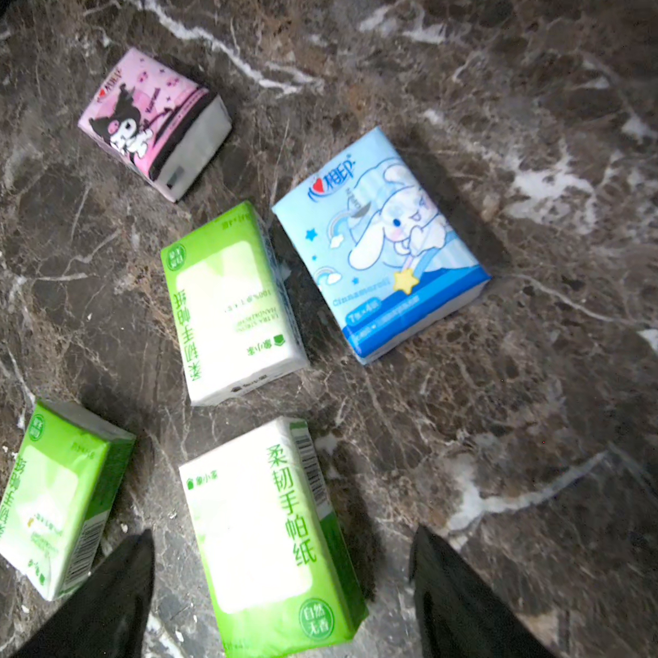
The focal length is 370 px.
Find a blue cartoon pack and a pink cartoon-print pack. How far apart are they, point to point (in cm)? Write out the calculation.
Blue cartoon pack: pixel (394, 268), depth ≈ 13.7 cm
Pink cartoon-print pack: pixel (146, 103), depth ≈ 19.5 cm
Offset in the image plane ≈ 14.5 cm
Depth offset = 19.5 - 13.7 = 5.8 cm
Distance = sqrt(offset in the image plane^2 + depth offset^2) = sqrt(14.5^2 + 5.8^2) = 15.6 cm
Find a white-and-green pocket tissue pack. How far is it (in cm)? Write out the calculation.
Position in the image: (233, 316)
Edge pixels: (175, 321), (282, 285)
Size in the image = sqrt((282 - 175)^2 + (321 - 285)^2) = 113 px
True size ≈ 5.2 cm
Distance = focal length * true size / size in the image = 370 * 5.2 / 113 = 17.0 cm
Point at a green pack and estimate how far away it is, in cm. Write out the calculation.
Position in the image: (72, 458)
Edge pixels: (7, 483), (107, 518)
Size in the image = sqrt((107 - 7)^2 + (518 - 483)^2) = 106 px
True size ≈ 5.4 cm
Distance = focal length * true size / size in the image = 370 * 5.4 / 106 = 18.8 cm
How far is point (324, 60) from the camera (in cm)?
19.4
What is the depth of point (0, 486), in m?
0.232
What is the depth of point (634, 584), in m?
0.120
